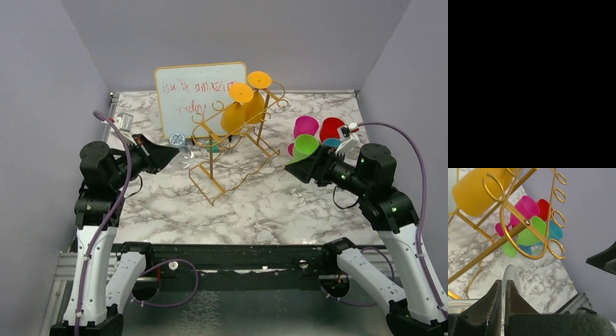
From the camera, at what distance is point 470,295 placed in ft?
1.576

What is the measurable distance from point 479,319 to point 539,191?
0.998 meters

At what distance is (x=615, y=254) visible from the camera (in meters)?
0.458

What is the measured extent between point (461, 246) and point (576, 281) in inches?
25.54

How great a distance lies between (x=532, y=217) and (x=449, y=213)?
0.260 metres

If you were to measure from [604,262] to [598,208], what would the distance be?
0.458 m

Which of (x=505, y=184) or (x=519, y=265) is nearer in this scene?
(x=505, y=184)

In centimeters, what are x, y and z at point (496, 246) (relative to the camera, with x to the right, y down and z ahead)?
(-5.4, -0.8, 26.4)

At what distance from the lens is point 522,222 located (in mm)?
224

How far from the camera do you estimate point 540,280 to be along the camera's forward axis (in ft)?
2.420

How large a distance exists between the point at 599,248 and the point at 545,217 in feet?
1.108

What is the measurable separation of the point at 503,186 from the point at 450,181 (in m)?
0.228

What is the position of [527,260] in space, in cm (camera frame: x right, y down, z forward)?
(-2.2, 3.8, 73.3)

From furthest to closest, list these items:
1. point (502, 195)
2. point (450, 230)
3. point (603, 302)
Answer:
point (603, 302), point (450, 230), point (502, 195)

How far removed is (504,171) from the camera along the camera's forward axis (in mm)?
334

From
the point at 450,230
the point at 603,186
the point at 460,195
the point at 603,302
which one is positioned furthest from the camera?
the point at 603,302

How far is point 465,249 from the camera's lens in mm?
537

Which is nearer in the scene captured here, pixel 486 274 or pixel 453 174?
pixel 453 174

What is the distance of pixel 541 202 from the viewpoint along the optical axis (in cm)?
70.3

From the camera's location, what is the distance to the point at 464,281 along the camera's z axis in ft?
1.595

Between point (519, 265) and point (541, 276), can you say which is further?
point (541, 276)

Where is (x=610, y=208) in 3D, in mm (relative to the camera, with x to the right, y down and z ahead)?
(336, -190, 810)

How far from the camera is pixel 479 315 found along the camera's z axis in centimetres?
7.1
